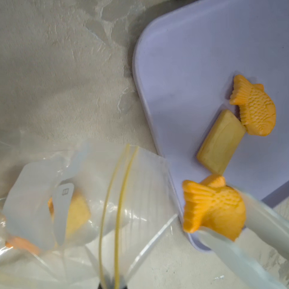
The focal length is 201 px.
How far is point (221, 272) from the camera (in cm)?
24.8
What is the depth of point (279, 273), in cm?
28.5
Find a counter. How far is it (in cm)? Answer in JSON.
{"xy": [24, 61], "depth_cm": 14.5}
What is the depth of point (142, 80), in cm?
17.3
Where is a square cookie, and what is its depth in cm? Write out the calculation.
Location: (221, 142)
Opposite edges: (207, 168), (236, 116)
Apparent size = √((236 - 207)² + (168 - 116)²) = 60 px
Actual size ≈ 5.6 cm
Distance = focal length · actual size / apparent size = 201 · 5.6 / 60 = 18.8 cm
